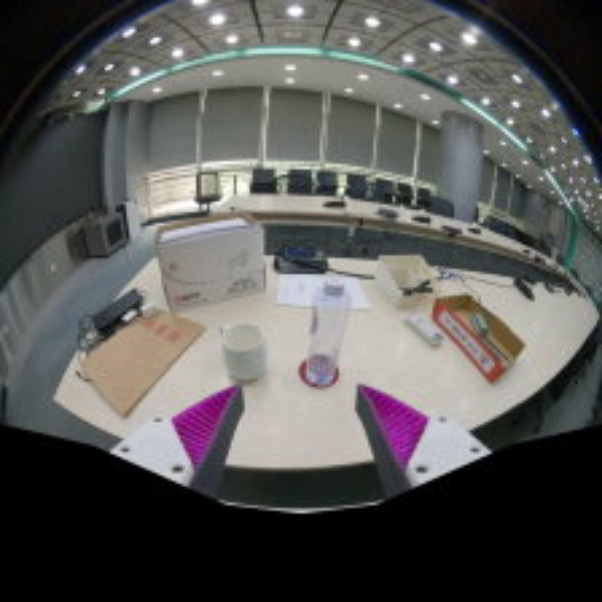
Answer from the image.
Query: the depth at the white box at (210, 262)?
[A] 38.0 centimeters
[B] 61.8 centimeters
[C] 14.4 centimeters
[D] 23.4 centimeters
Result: B
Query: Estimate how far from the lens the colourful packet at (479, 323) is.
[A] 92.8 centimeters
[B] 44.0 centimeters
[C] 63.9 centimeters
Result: C
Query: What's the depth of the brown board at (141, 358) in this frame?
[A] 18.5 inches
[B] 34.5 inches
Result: A
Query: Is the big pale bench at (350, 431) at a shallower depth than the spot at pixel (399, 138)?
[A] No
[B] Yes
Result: B
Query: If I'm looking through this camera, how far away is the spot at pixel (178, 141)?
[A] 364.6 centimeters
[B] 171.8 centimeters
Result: A
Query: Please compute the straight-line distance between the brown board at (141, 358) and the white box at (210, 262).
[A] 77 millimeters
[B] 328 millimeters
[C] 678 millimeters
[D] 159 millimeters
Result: B
